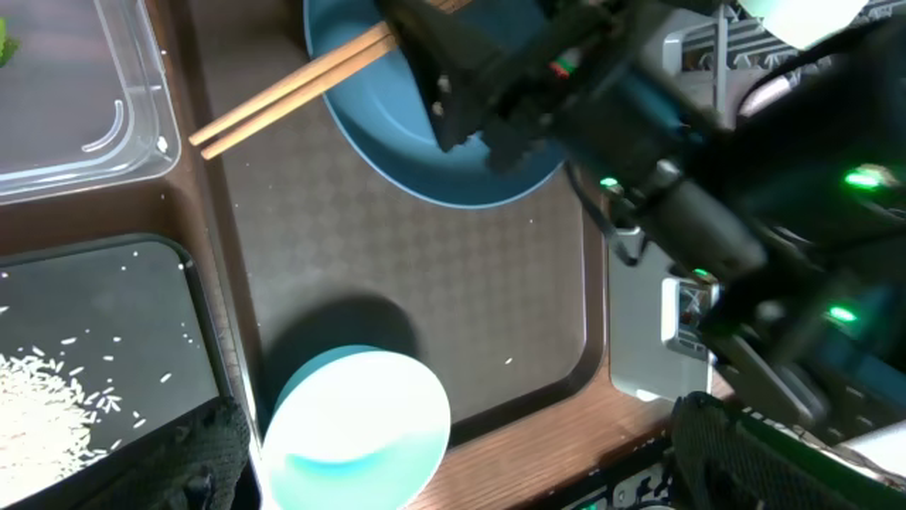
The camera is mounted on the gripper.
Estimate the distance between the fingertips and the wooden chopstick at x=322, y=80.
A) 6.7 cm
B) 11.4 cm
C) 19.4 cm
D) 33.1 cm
C) 19.4 cm
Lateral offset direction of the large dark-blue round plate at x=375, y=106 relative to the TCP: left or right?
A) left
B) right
A) left
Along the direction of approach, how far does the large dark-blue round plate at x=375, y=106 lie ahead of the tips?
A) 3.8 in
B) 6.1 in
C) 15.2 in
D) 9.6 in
D) 9.6 in
